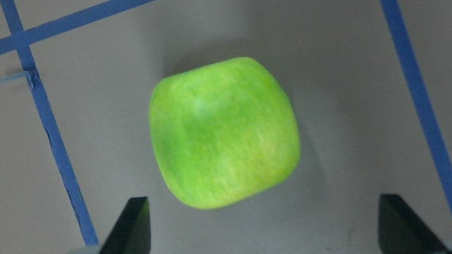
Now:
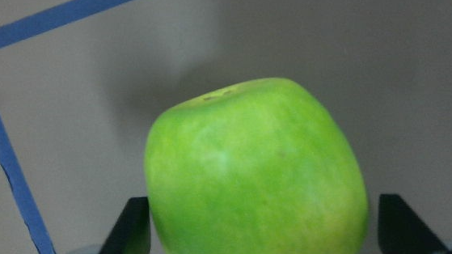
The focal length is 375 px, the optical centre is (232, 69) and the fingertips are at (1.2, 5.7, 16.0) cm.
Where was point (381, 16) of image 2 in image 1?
[324, 17]
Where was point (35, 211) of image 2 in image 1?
[68, 163]
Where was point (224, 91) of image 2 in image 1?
[205, 65]
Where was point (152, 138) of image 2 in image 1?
[154, 92]
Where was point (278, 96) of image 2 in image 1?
[236, 64]
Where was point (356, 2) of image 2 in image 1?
[306, 6]
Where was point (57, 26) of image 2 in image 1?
[93, 21]
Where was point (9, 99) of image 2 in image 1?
[52, 76]
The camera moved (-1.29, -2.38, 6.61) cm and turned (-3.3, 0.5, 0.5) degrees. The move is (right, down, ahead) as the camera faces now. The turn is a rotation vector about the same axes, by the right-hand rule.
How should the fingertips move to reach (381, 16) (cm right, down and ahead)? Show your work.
Match in image 1: (324, 17)
Lens distortion: small
With the camera's turn undone = (324, 17) rotated by (3.3, -0.5, -0.5) degrees = (321, -6)
Disparity in x = 321 − 381 = -60 px
Pixels from centre = 321 − 232 = 89 px
Depth = (focal length × move right − pixels from centre × move ahead) ÷ disparity = (375 × (-1.29) − 89 × 6.61) ÷ (-60) = (-483.75 − 588.29) ÷ (-60) = -1072.04 ÷ (-60) = 17.9 cm
Right of the camera = (x − centre x) × depth ÷ focal length = (381 − 232) × 17.9 ÷ 375 = 7.1 cm
Down from the camera = (y − centre y) × depth ÷ focal length = (16 − 69) × 17.9 ÷ 375 = -2.5 cm
From the fingertips = (right, down, depth) − fingertips = (7.1, -2.5, 17.9) − (1.2, 5.7, 16.0) = (5.9, -8.2, 1.9) cm
Between the fingers? no
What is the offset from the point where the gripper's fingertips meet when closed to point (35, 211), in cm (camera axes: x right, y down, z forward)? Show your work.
Match in image 1: (68, 163)
Lens distortion: small
With the camera's turn undone = (68, 163) rotated by (3.3, -0.5, -0.5) degrees = (67, 142)
Disparity in y = 142 − 211 = -69 px
Pixels from centre = 142 − 69 = 73 px
Depth = (focal length × move down − pixels from centre × move ahead) ÷ disparity = (375 × (-2.38) − 73 × 6.61) ÷ (-69) = (-892.5 − 482.53) ÷ (-69) = -1375.03 ÷ (-69) = 19.9 cm
Right of the camera = (x − centre x) × depth ÷ focal length = (35 − 232) × 19.9 ÷ 375 = -10.5 cm
Down from the camera = (y − centre y) × depth ÷ focal length = (211 − 69) × 19.9 ÷ 375 = 7.5 cm
From the fingertips = (right, down, depth) − fingertips = (-10.5, 7.5, 19.9) − (1.2, 5.7, 16.0) = (-11.7, 1.8, 3.9) cm
Between the fingers? no
